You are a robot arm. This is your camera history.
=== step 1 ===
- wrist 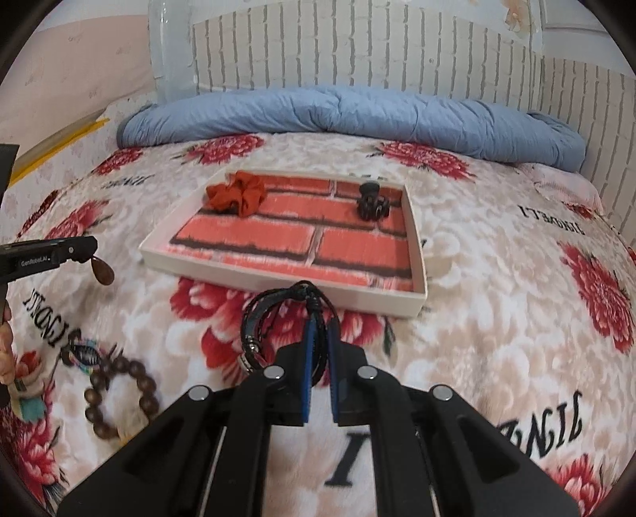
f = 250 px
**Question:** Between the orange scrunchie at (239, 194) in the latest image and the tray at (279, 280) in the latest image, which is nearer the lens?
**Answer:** The tray

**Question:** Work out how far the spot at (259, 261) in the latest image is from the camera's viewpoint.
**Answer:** 27.9 centimeters

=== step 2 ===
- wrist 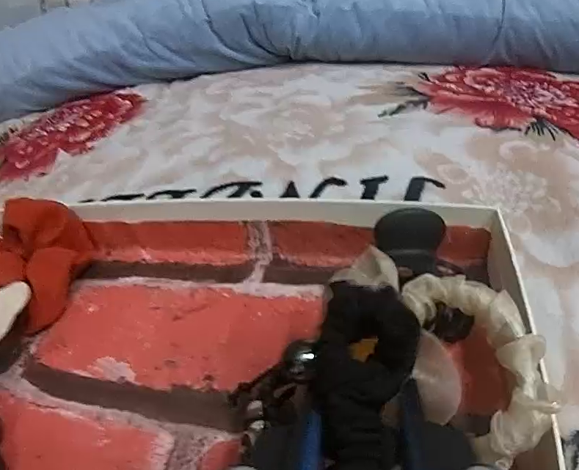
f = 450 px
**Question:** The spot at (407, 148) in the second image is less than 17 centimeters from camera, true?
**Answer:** No

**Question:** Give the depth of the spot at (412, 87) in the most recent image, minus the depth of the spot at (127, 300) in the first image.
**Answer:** 23.2 centimeters

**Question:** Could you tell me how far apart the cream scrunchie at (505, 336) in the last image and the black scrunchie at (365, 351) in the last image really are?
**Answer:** 4.6 centimeters

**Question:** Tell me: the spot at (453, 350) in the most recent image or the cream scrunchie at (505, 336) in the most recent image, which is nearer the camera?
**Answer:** The cream scrunchie at (505, 336) in the most recent image

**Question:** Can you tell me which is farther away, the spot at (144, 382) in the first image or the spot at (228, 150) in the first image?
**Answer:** The spot at (228, 150) in the first image

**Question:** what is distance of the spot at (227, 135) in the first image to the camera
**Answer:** 72.7 centimeters

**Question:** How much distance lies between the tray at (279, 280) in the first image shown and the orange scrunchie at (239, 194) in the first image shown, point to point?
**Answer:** 17.8 centimeters

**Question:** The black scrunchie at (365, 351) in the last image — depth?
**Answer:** 12.1 centimeters

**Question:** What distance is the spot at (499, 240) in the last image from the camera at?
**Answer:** 18.6 centimeters

